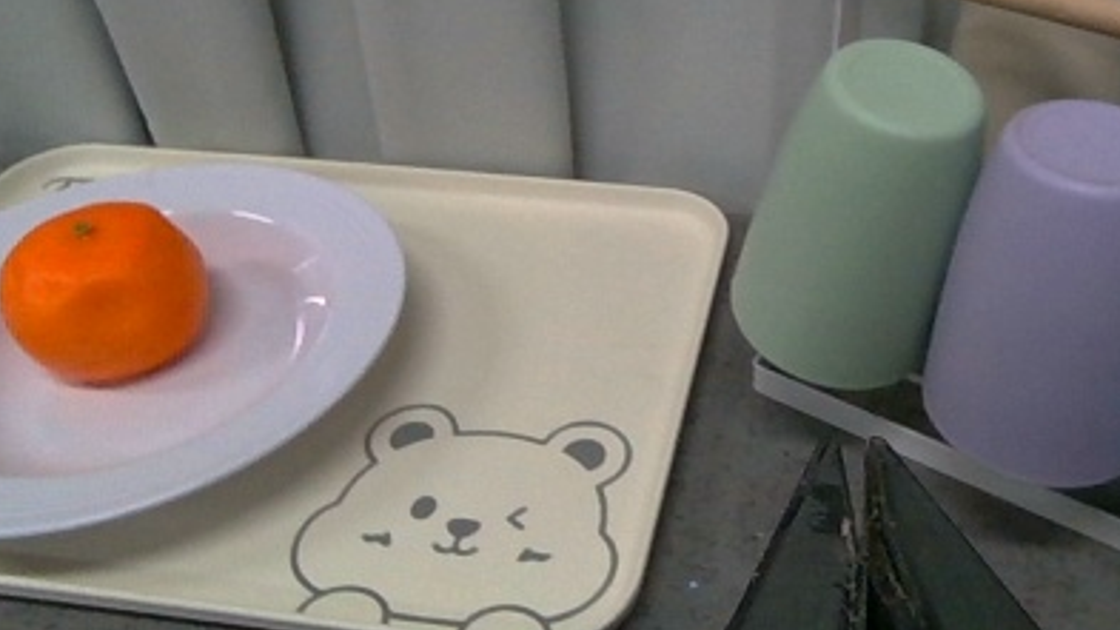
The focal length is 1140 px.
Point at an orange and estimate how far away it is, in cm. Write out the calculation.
Location: (106, 286)
Endpoints: (76, 209), (132, 376)
Size in pixels = √((132 − 76)² + (376 − 209)²) = 176 px
Real size ≈ 7.3 cm
Distance from the camera = focal length × real size ÷ size in pixels = 1140 × 7.3 ÷ 176 = 47.3 cm
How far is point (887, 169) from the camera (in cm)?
35.2
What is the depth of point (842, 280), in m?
0.38
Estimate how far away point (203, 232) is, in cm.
54.4
